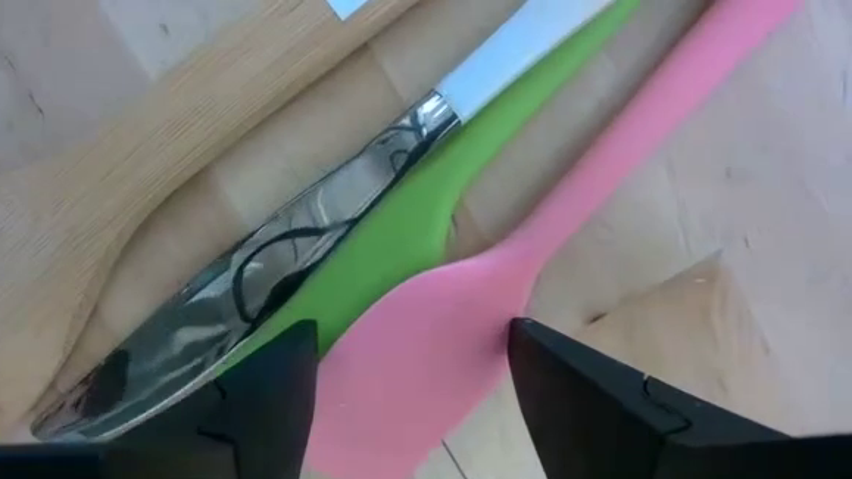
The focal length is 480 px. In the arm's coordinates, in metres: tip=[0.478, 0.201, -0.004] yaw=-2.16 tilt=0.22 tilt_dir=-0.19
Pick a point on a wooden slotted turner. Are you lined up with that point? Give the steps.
Wooden slotted turner: at (44, 208)
Spot straight below the gripper: (427, 345)
Offset right in the image ≈ -0.084 m
Offset up in the image ≈ 0.030 m
Image right, in the arm's axes = (cos(yaw), sin(yaw)) = (cos(-2.16), sin(-2.16)) = (-0.556, -0.831)
Image up, in the arm's axes = (-sin(yaw), cos(yaw)) = (0.831, -0.556)
Move = offset right · image right + offset up · image up = -0.084 · (-0.556, -0.831) + 0.030 · (0.831, -0.556) = (0.072, 0.053) m
New position = tip + move = (0.478, 0.201) + (0.072, 0.053) = (0.550, 0.254) m
Length of the move = √(0.072² + 0.053²) = 0.089 m
Lined up (within 0.02 m)? 0.089 ≥ 0.02, so no
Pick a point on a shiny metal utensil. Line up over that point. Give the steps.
Shiny metal utensil: at (250, 311)
Spot straight below the gripper: (427, 345)
Offset right in the image ≈ -0.038 m
Offset up in the image ≈ 0.010 m
Image right, in the arm's axes = (cos(yaw), sin(yaw)) = (cos(-2.16), sin(-2.16)) = (-0.556, -0.831)
Image up, in the arm's axes = (-sin(yaw), cos(yaw)) = (0.831, -0.556)
Move = offset right · image right + offset up · image up = -0.038 · (-0.556, -0.831) + 0.010 · (0.831, -0.556) = (0.029, 0.026) m
New position = tip + move = (0.478, 0.201) + (0.029, 0.026) = (0.507, 0.227) m
Length of the move = √(0.029² + 0.026²) = 0.039 m
Lined up before moving (within 0.02 m)? 0.039 ≥ 0.02, so no
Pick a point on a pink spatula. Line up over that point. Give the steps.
Pink spatula: at (499, 296)
Spot straight below the gripper: (427, 345)
Offset right in the image ≈ 0.015 m
Offset up in the image ≈ 0.012 m
Image right, in the arm's axes = (cos(yaw), sin(yaw)) = (cos(-2.16), sin(-2.16)) = (-0.556, -0.831)
Image up, in the arm's axes = (-sin(yaw), cos(yaw)) = (0.831, -0.556)
Move = offset right · image right + offset up · image up = 0.015 · (-0.556, -0.831) + 0.012 · (0.831, -0.556) = (0.002, -0.019) m
New position = tip + move = (0.478, 0.201) + (0.002, -0.019) = (0.480, 0.182) m
Length of the move = √(0.002² + (-0.019)²) = 0.019 m
Lined up before moving (within 0.02 m)? 0.019 < 0.02, so yes
